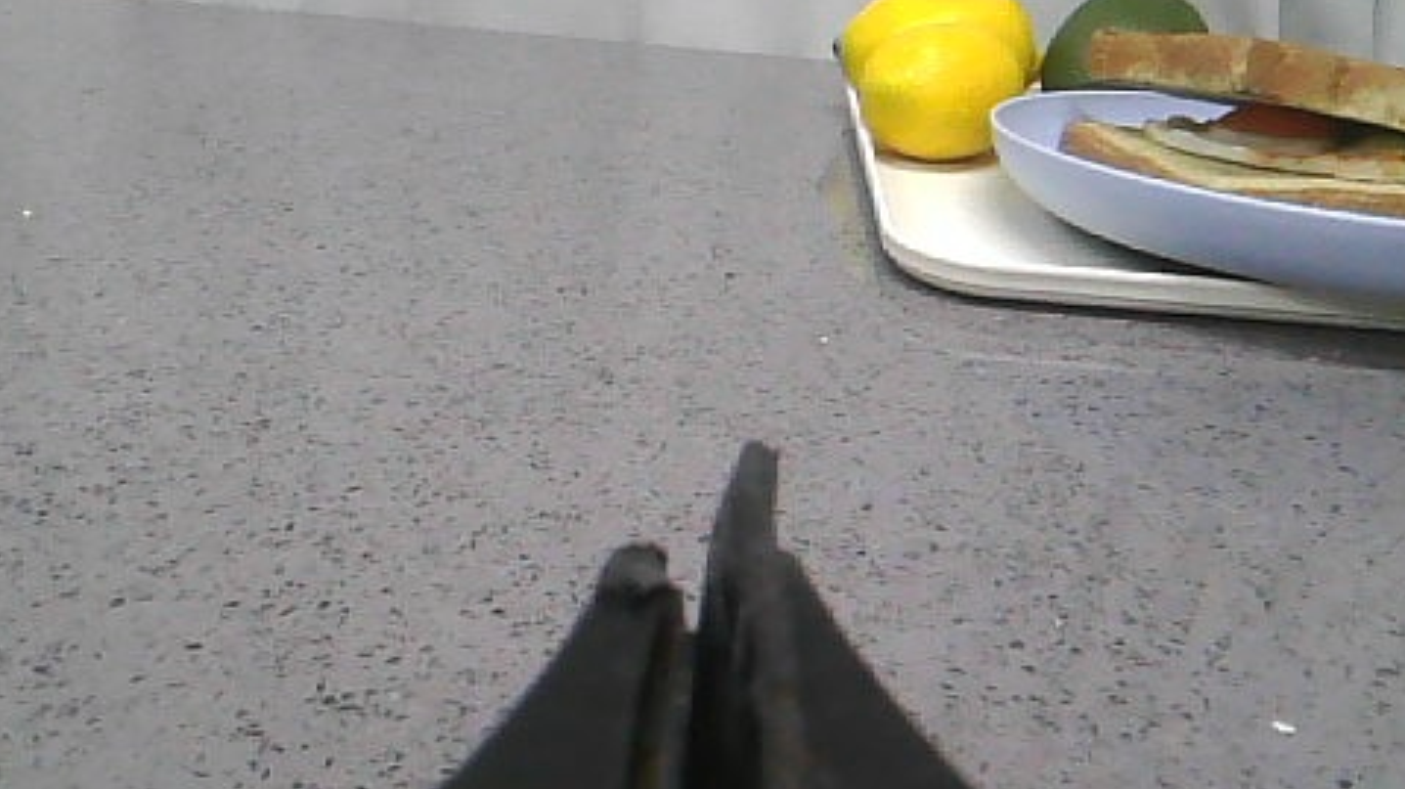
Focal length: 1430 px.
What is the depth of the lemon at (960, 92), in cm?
58.5
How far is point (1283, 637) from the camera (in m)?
0.290
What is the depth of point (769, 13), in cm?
77.5
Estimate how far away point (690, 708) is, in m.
0.111
